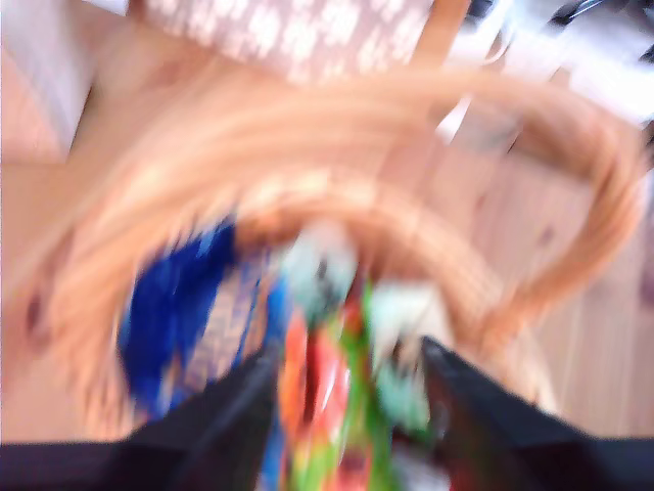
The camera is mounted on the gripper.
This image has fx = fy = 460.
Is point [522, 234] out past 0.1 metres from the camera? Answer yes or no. Yes
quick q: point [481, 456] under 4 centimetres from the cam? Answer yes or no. No
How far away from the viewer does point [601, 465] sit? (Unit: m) Approximately 0.054 metres
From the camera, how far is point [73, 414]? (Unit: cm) Approximately 26.1 centimetres
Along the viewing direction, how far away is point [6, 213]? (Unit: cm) Approximately 30.8 centimetres
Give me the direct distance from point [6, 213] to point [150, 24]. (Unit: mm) Approximately 209 millimetres
